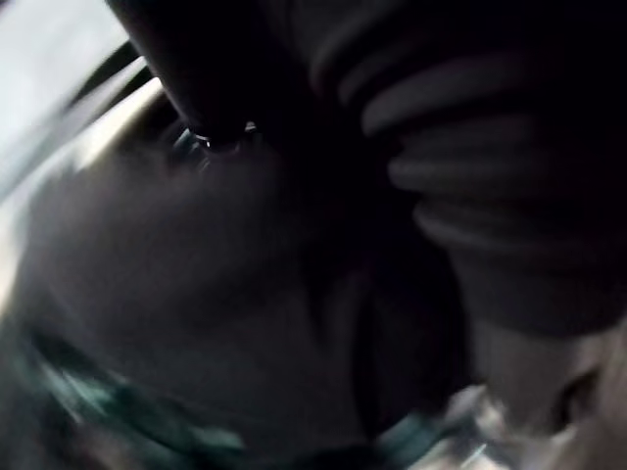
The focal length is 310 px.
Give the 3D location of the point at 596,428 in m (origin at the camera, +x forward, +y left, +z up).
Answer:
(0.145, -0.132, -0.084)

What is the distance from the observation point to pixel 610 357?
0.116 meters

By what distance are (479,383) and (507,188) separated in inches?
2.36

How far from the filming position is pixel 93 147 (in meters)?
0.123

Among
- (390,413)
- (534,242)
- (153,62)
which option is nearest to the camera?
(534,242)

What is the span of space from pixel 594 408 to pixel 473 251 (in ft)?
0.464

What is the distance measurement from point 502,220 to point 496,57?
0.130 feet

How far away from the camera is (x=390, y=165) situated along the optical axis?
6.7 cm

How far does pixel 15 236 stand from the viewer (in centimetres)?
13.3

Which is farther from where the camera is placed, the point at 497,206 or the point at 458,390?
the point at 458,390

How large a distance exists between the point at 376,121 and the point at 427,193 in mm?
19

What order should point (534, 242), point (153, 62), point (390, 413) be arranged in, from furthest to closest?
point (390, 413)
point (153, 62)
point (534, 242)

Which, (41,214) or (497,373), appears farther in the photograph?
(41,214)

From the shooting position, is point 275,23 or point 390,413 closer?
point 275,23

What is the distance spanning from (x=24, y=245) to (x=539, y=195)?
0.184m

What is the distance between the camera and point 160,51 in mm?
77

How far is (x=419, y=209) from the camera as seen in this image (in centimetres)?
7.0

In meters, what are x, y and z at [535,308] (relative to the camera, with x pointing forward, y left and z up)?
(0.063, -0.044, -0.011)

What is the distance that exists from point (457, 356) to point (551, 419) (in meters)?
0.030

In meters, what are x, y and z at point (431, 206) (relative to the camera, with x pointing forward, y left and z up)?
(0.068, -0.025, 0.011)

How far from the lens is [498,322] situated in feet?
0.229

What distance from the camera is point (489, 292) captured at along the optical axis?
6.6 cm

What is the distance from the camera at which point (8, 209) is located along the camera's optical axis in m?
0.164
